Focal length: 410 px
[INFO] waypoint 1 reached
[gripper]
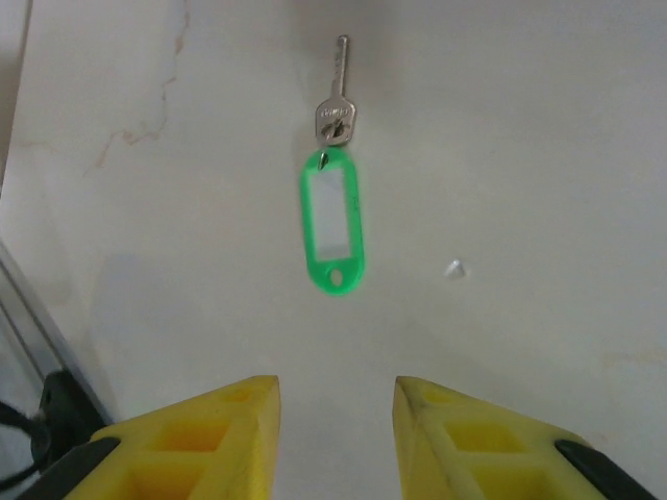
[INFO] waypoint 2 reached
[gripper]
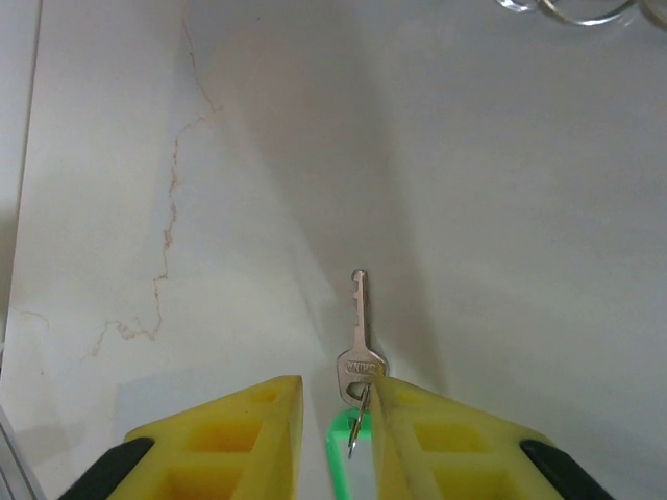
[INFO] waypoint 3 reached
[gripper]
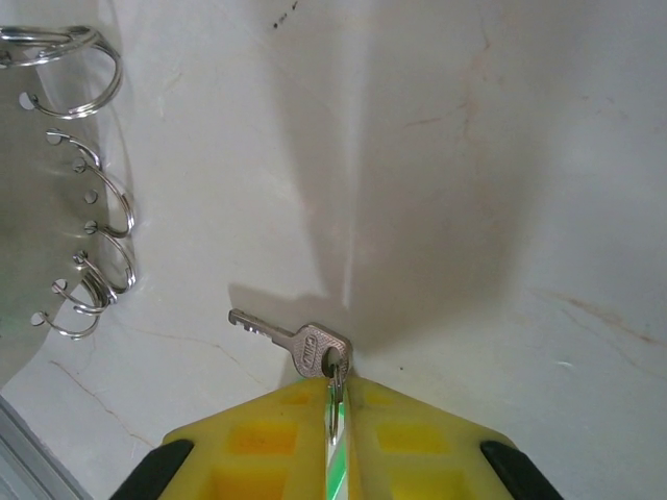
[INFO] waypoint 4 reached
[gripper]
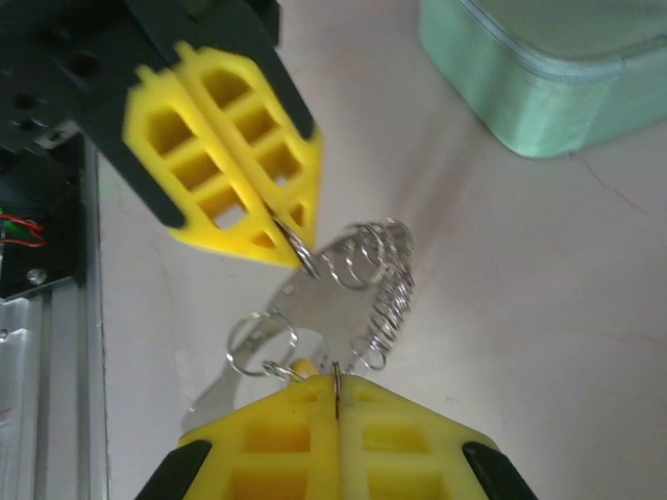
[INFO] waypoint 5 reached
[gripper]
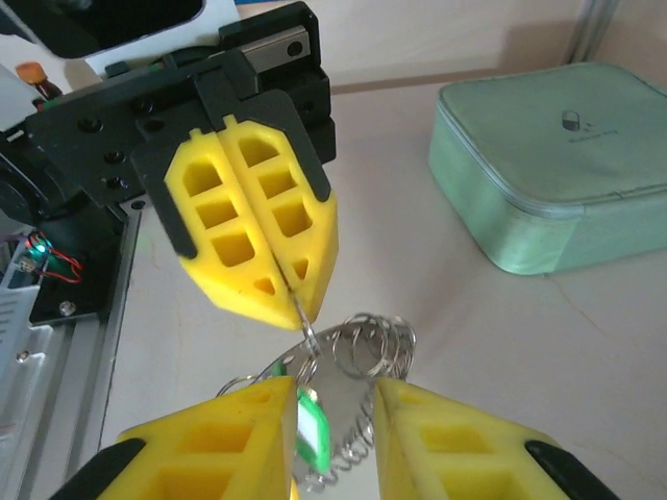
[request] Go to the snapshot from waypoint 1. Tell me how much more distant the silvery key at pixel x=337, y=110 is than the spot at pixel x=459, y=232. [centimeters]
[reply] 2.4 centimeters.
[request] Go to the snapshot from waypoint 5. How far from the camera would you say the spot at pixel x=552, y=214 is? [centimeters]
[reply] 33.9 centimeters.
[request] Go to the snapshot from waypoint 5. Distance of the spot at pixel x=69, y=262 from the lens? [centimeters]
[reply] 40.2 centimeters.
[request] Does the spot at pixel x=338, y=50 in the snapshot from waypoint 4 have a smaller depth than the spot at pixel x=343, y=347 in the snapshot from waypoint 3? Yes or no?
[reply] No.
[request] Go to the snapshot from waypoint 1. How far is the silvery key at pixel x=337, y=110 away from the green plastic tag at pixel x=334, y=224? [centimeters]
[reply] 3.8 centimeters.
